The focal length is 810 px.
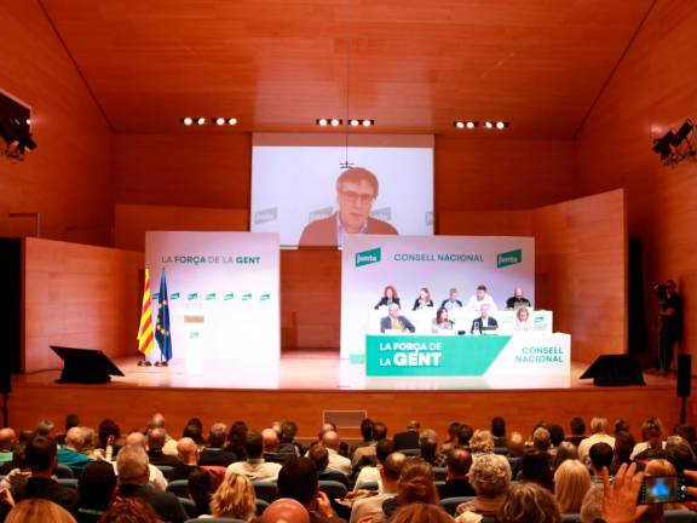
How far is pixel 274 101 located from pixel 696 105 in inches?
283

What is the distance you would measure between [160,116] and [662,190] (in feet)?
29.5

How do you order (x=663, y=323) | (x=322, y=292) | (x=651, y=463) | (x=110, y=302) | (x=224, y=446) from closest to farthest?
1. (x=651, y=463)
2. (x=224, y=446)
3. (x=663, y=323)
4. (x=110, y=302)
5. (x=322, y=292)

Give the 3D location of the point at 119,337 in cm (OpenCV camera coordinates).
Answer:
(-382, 126, 1359)

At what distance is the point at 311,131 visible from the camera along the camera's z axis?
1560 centimetres

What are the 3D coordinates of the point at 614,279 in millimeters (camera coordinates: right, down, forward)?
(3922, 259, 11946)

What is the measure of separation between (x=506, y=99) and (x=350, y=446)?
8382mm

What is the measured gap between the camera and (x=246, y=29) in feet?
42.3

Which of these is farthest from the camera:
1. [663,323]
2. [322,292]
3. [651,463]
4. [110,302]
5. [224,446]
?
[322,292]

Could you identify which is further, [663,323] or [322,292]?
[322,292]

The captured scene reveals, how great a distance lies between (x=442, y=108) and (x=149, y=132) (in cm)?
576

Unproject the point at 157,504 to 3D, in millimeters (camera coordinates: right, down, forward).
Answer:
(-849, 1081, 3630)

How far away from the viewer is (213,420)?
9230 millimetres

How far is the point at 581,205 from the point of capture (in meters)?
12.9

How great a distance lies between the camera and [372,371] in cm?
982

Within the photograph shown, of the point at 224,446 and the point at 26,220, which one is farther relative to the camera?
the point at 26,220

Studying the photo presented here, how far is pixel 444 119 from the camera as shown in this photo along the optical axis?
1526 cm

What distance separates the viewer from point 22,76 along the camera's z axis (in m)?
11.9

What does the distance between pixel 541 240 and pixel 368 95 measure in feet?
13.3

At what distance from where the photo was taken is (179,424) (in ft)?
30.3

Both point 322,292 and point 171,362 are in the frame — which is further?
point 322,292

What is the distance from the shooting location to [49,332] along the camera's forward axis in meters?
11.2

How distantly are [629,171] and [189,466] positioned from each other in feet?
34.0
